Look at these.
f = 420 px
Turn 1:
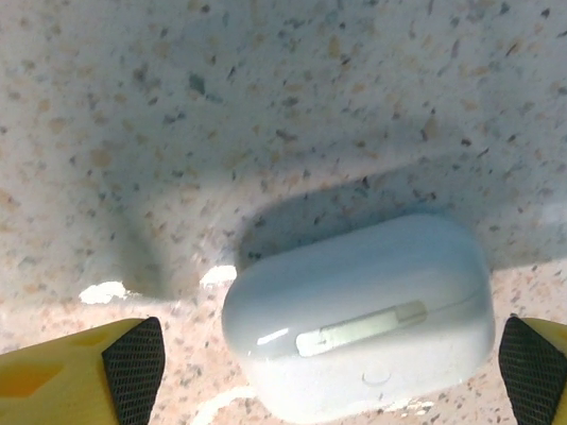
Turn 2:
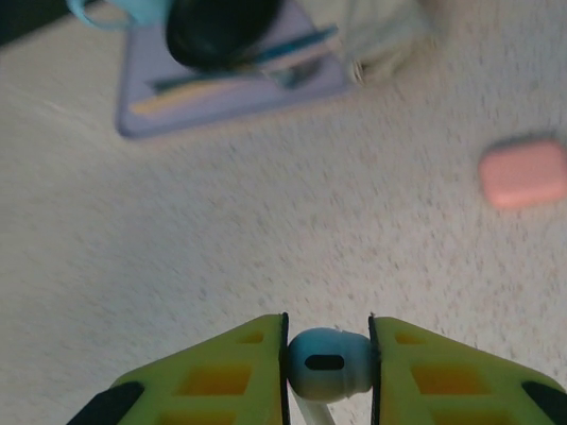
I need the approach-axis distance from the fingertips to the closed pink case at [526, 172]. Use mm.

192 millimetres

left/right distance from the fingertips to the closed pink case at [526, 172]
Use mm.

137 millimetres right

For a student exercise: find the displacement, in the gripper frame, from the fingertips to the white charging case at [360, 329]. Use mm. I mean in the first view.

6 millimetres right / 6 millimetres up / 3 millimetres back

